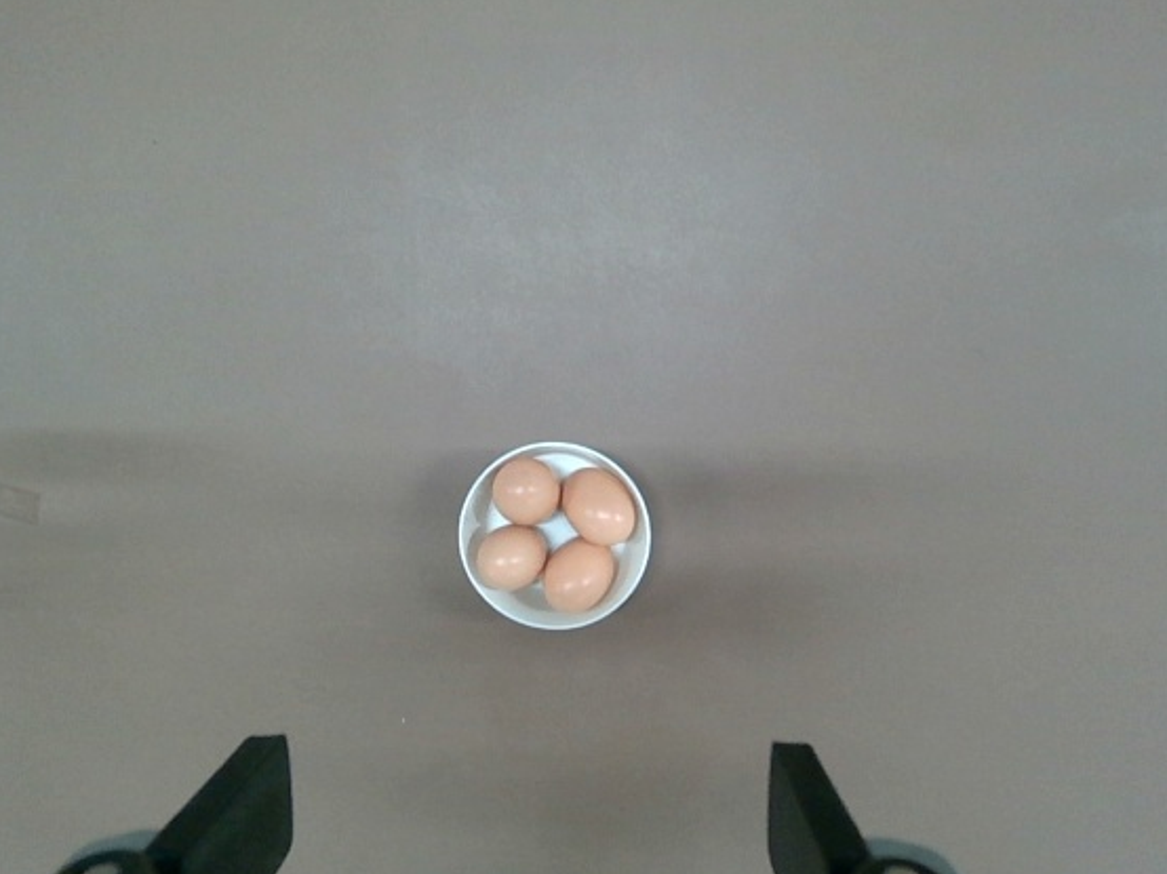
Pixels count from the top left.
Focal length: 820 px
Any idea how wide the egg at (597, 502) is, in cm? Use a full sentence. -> The true width of the egg at (597, 502) is 4.5 cm.
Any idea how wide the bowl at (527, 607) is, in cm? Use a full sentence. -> The true width of the bowl at (527, 607) is 11.9 cm.
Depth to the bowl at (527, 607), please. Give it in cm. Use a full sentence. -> The estimated depth of the bowl at (527, 607) from the camera is 52.2 cm.
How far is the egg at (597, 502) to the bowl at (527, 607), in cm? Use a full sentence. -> In the real scene, the egg at (597, 502) and the bowl at (527, 607) are separated by 8.4 cm, point to point.
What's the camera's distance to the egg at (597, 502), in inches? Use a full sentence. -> From the lens, the egg at (597, 502) is about 19.8 in away.
